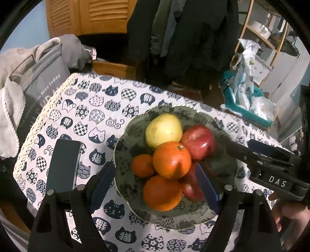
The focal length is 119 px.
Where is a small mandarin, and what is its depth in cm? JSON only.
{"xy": [142, 165], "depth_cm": 20.0}
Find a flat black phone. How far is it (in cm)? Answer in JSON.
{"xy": [64, 167], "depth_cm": 19.2}
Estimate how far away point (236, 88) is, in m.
0.43
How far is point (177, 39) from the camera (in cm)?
32.2
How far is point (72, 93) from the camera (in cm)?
27.7
